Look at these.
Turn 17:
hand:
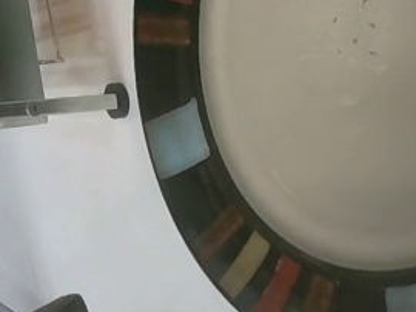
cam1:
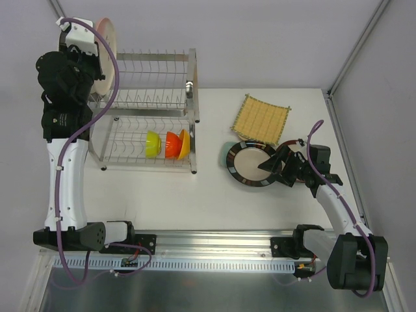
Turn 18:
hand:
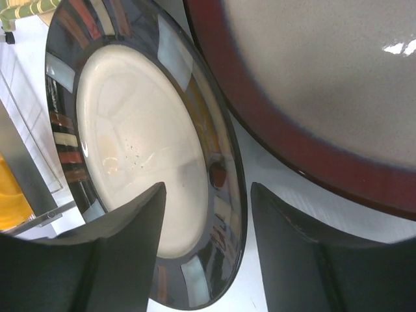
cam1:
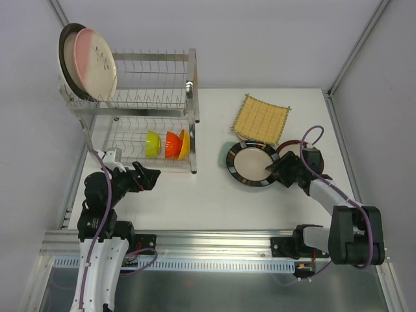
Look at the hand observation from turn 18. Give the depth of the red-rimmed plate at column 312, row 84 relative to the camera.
111 mm

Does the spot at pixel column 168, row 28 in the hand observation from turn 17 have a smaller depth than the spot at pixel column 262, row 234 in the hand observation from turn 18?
No

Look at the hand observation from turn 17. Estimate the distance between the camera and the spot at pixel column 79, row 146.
492 mm

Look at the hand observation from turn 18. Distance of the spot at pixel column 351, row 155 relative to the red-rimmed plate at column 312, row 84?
35 mm

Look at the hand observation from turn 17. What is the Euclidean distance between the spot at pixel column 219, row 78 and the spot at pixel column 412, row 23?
92 mm

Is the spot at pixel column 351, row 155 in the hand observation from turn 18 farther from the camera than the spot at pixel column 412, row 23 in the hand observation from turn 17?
No

